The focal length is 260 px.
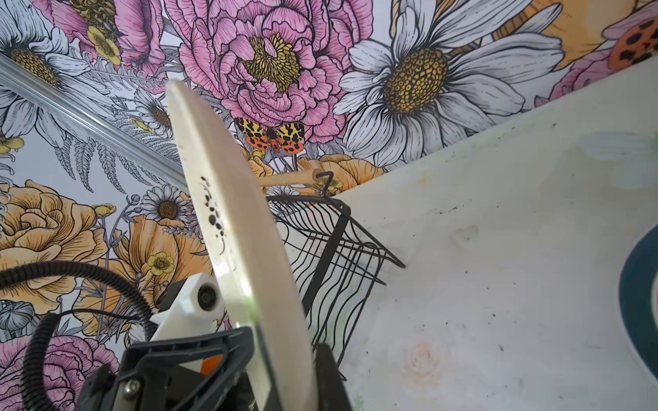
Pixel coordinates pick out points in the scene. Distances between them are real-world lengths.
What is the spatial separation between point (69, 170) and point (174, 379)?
70.8cm

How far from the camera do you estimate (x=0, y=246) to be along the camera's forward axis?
47.2 cm

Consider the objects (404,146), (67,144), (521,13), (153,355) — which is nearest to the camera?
(153,355)

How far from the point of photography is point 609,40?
33.0cm

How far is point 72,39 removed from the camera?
18.41 inches

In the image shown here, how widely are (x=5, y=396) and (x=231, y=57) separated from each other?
0.723m

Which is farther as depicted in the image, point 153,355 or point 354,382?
point 354,382

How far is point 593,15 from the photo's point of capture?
0.315 m

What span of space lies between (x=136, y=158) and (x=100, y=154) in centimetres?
8.0

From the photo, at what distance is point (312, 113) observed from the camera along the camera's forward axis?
0.490 m

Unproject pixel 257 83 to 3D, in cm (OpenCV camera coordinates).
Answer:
(-13.2, -20.5, 46.5)

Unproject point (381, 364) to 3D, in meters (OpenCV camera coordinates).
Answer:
(0.069, 0.201, 0.360)

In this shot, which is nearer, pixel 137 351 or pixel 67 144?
pixel 137 351

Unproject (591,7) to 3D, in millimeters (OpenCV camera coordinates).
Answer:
(276, -198, 309)

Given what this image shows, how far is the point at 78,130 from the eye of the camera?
61.1 centimetres

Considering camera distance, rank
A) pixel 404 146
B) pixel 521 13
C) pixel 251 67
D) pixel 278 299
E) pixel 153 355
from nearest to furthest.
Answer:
pixel 278 299 < pixel 153 355 < pixel 521 13 < pixel 251 67 < pixel 404 146

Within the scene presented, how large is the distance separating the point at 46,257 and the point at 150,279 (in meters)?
0.209

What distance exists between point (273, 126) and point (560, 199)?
18.03 inches

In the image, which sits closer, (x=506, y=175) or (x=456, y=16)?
(x=456, y=16)

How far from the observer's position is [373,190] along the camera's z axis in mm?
562

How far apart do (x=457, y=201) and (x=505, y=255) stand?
10.1cm

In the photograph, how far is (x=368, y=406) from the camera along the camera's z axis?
13.54 inches

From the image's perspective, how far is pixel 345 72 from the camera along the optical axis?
415 mm
